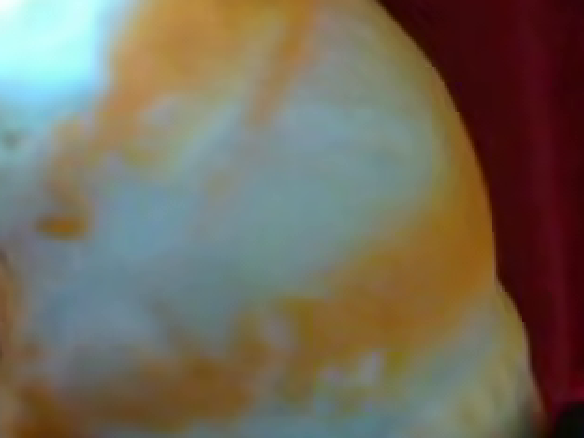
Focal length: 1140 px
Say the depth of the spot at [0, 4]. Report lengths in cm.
Approximately 9.3 centimetres
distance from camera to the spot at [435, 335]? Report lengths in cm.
Approximately 10.2 centimetres
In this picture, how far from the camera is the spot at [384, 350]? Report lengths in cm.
Approximately 9.9 centimetres
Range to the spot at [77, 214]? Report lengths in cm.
Approximately 9.4 centimetres
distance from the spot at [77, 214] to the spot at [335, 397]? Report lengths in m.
Approximately 0.027 metres
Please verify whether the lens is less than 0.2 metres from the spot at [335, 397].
Yes
